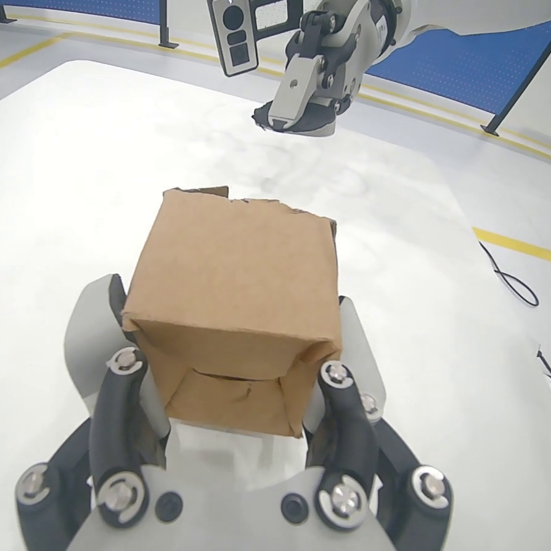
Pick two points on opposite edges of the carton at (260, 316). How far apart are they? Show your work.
True size ≈ 6.7 cm
Endpoints: (126, 299), (339, 326)
Apparent size = √((339 - 126)² + (326 - 299)²) = 215 px
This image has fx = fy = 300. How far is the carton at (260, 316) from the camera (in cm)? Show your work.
Distance from the camera = focal length · true size / apparent size = 300 · 6.7 / 215 = 9.3 cm
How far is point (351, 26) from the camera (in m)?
0.192
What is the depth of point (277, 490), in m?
0.061
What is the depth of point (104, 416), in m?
0.072
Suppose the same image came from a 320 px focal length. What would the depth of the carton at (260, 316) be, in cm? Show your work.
Distance from the camera = focal length · true size / apparent size = 320 · 6.7 / 215 = 10.0 cm
